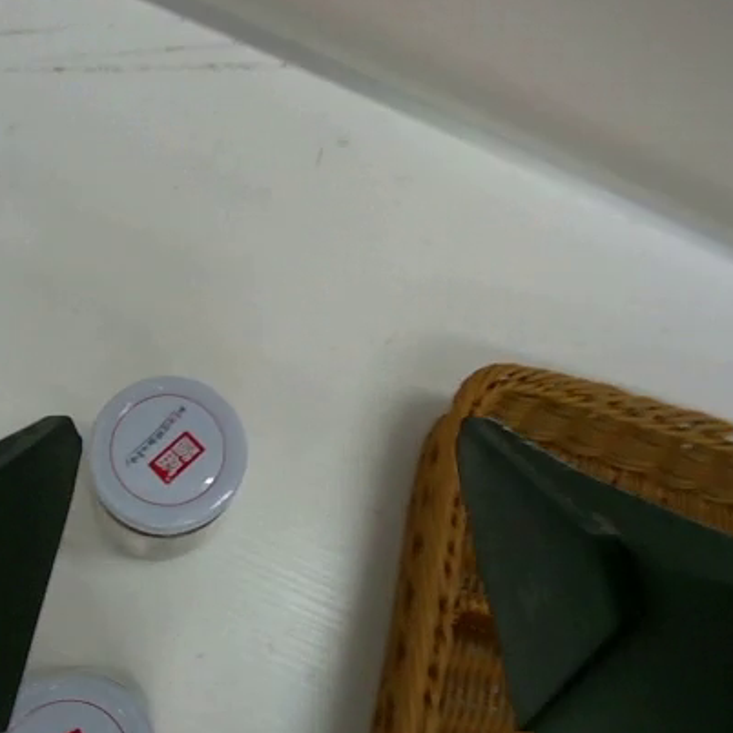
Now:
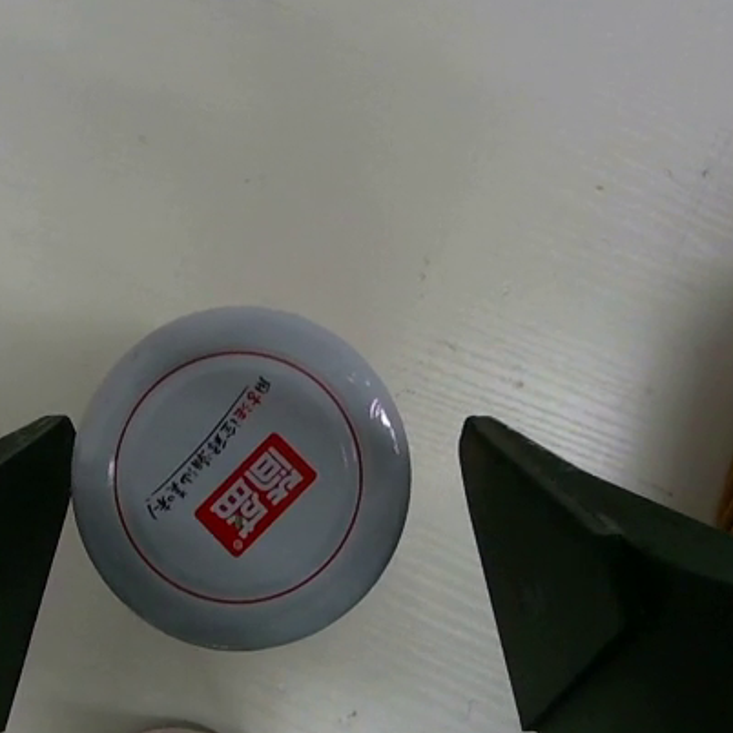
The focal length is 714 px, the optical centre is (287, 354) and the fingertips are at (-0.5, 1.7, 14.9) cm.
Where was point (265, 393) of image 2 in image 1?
[182, 413]
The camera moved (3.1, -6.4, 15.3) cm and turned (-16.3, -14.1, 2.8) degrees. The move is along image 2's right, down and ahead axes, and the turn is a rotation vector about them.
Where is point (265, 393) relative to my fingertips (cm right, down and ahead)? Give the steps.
Match in image 1: (182, 413)
Lens distortion: small
Corrected for the turn = (182, 413) rotated by (16.3, 14.1, -2.8) degrees = (358, 208)
Disparity in y = 208 - 393 = -185 px
Pixels from centre = 208 - 354 = -146 px
Depth = (focal length * move down - pixels from centre * move ahead) / disparity = (714 * (-6.4) - (-146) * 15.3) / (-185) = (-4569.6 - (-2233.8)) / (-185) = -2335.8 / (-185) = 12.6 cm
Right of the camera = (x - centre x) * depth / focal length = (265 - 287) * 12.6 / 714 = -0.4 cm
Down from the camera = (y - centre y) * depth / focal length = (393 - 354) * 12.6 / 714 = 0.7 cm
From the fingertips = (right, down, depth) - fingertips = (-0.4, 0.7, 12.6) - (-0.5, 1.7, 14.9) = (0.1, -1.0, -2.3) cm
Between the fingers? no
